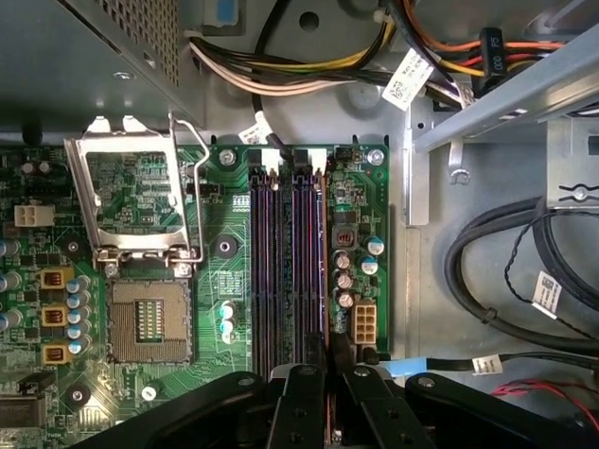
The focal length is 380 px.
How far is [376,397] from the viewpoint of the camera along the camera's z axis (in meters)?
0.10

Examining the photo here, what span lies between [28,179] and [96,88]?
0.284 feet

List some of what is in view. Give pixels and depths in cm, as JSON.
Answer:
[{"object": "ram", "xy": [325, 283], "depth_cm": 17.6}]

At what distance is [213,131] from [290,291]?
0.09 metres

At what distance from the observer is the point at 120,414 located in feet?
0.61

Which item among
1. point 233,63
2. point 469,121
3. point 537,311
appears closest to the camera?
point 469,121

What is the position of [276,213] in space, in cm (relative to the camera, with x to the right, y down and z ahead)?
(-1.1, -0.5, 17.9)

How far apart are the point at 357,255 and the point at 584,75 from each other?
117 mm

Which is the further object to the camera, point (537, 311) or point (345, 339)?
point (537, 311)

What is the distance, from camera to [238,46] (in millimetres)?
191

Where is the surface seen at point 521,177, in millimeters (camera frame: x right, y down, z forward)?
(117, -25, 195)

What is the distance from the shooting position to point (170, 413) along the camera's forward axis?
0.285 feet

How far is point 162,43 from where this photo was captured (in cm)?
13.4

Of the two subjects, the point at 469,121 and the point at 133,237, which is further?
the point at 133,237

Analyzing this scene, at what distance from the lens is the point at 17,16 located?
81mm

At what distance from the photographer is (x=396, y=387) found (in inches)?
4.36

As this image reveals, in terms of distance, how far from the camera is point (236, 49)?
191mm

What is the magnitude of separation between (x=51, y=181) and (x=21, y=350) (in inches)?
3.41
